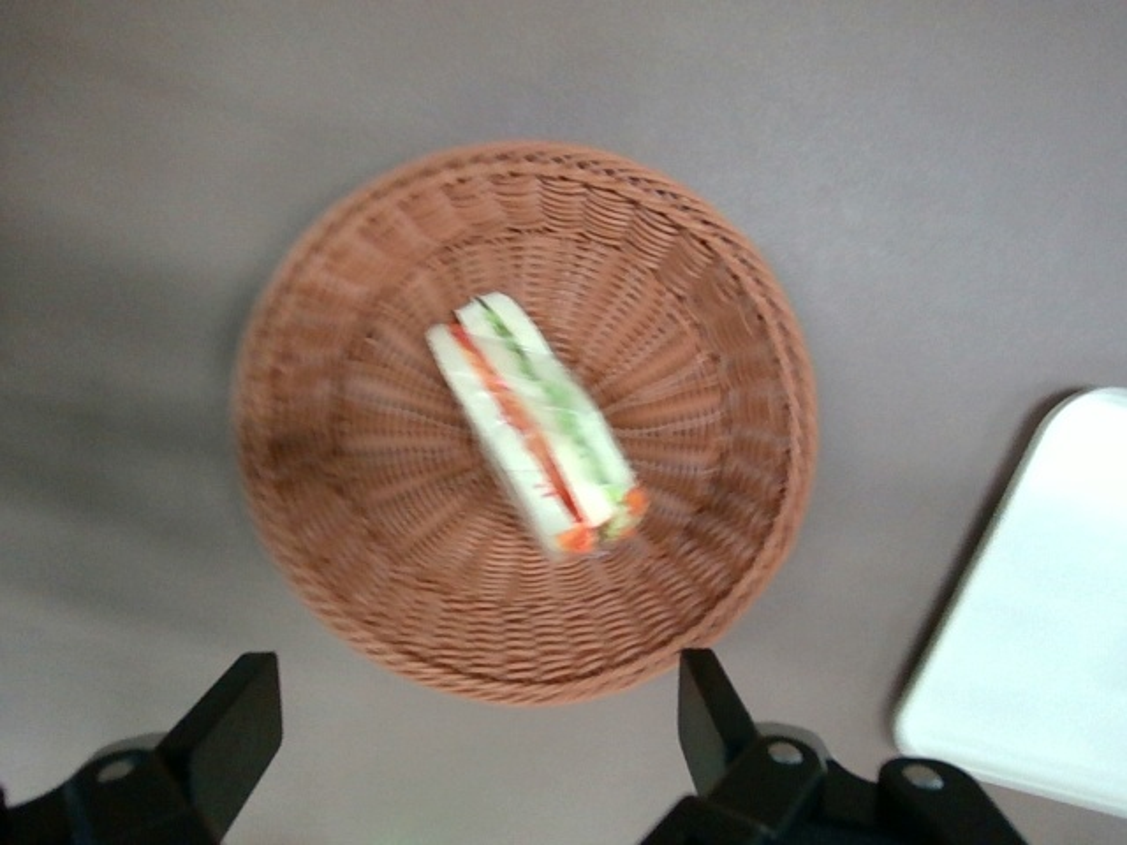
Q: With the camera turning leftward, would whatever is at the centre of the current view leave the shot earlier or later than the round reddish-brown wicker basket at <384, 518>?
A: Earlier
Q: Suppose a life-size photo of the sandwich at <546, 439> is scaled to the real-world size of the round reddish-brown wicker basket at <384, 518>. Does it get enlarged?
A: Yes
